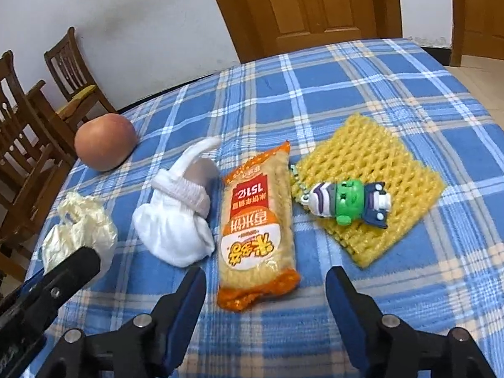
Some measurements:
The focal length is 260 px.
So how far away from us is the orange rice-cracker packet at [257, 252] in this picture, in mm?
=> about 127 millimeters
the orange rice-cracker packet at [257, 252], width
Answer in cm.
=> about 4.0 centimeters
